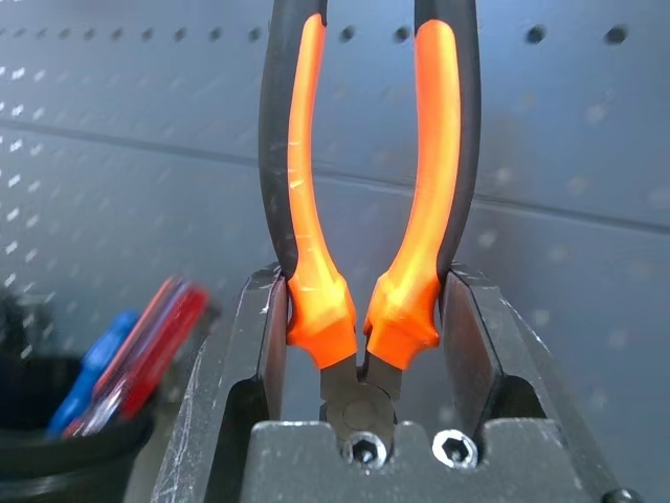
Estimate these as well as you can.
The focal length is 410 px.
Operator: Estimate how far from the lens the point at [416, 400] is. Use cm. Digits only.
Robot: 17
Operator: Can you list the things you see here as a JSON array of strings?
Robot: ["pliers", "gripper jaws", "perforated metal panel", "black container", "red and blue handled items"]
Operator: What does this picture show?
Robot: A pair of pliers with orange and black handles sits between dark gripper jaws in front of a grey perforated panel, with some red and blue items in a black container to the left.
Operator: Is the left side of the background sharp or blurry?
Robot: It is blurry, especially around the items at the lower left.
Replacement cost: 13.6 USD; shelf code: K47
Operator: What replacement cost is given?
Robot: 13.6 USD
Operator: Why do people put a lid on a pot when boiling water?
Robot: A lid traps heat, so the water boils faster and uses less energy.
